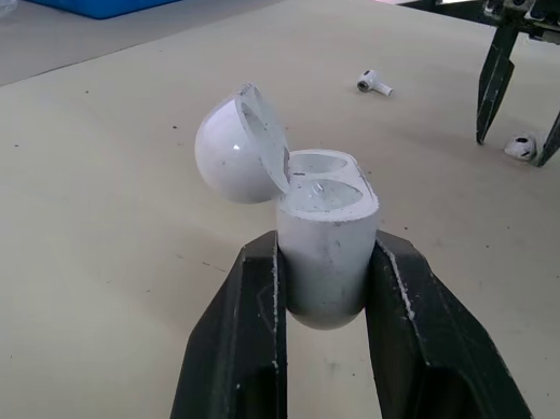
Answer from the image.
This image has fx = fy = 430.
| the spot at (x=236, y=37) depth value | 40 cm |
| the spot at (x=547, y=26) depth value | 22 cm |
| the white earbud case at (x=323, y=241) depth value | 8 cm |
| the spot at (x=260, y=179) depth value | 7 cm |
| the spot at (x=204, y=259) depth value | 16 cm |
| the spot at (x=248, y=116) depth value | 8 cm |
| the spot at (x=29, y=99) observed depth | 26 cm |
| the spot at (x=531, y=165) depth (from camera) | 25 cm |
